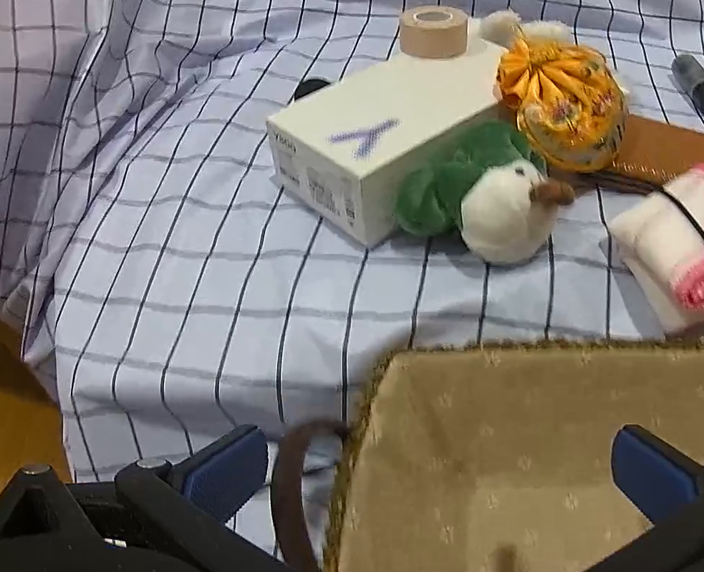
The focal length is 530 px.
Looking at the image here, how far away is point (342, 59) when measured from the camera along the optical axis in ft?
1.429

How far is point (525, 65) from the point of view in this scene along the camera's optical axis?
27.3 cm

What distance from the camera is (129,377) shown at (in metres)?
0.277

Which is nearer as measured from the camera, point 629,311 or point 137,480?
point 137,480

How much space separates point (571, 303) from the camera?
0.246 metres

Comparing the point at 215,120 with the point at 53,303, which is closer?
the point at 53,303

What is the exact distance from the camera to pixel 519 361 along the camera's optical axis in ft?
0.795

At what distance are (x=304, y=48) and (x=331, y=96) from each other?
0.604ft

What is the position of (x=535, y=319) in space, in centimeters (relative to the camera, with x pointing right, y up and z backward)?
(8.8, -1.6, -24.6)

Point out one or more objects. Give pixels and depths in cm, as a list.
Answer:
- orange patterned fabric pouch (563,108): 26.6 cm
- dark cylindrical tube (698,84): 34.3 cm
- pale blue checked cloth (150,269): 31.4 cm

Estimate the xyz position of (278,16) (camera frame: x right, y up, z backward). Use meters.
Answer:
(-0.079, 0.256, -0.464)

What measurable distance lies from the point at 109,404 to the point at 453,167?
0.229 meters

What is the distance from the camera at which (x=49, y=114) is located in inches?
13.18

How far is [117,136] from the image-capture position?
373mm

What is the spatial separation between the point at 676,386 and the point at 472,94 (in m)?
0.199

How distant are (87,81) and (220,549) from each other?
0.391m

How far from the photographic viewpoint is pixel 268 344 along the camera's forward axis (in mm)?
268

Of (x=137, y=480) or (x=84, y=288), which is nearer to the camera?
(x=137, y=480)
